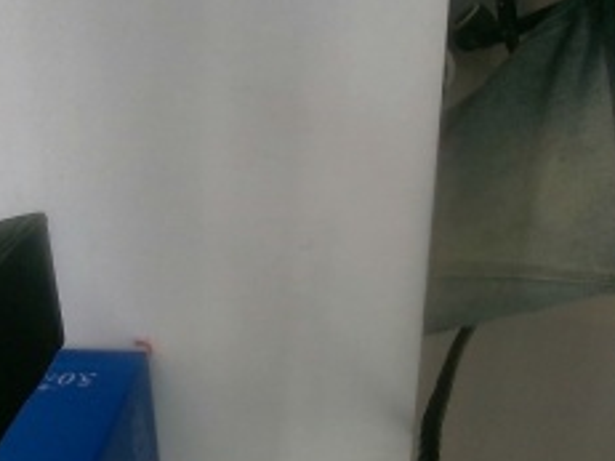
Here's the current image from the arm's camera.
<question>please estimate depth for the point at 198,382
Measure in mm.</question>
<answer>311 mm</answer>
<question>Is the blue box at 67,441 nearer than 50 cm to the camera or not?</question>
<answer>Yes</answer>
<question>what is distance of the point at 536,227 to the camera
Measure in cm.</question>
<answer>40.0 cm</answer>
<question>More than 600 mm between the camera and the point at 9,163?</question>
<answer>No</answer>
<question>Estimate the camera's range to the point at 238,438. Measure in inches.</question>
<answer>12.7 in</answer>
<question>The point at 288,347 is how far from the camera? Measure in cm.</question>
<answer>30.5 cm</answer>
